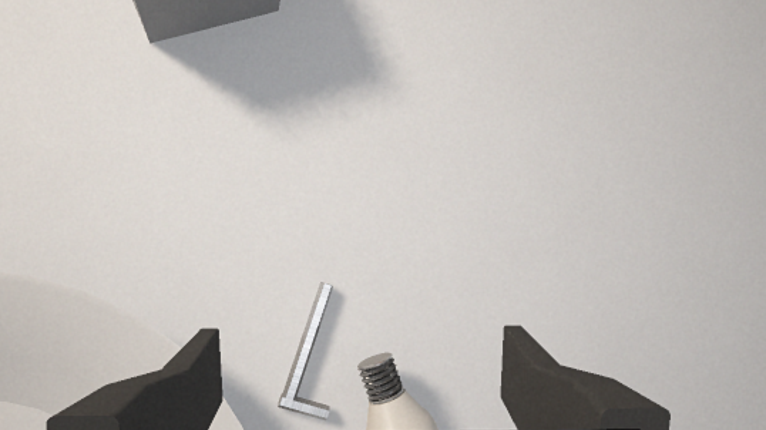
(1) Which direction and how far sideways to align the fingertips with the bulb (mm)? Reply in plain English.
Solution: That's 12 mm to the right.
(2) Which direction and how far sideways to align the fingertips with the hex key (mm)? Reply in plain English.
Solution: That's 27 mm to the left.
(3) Which direction and how far sideways to align the fingertips with point (763, 127) (mm)? Reply in plain English.
Solution: That's 261 mm to the right.
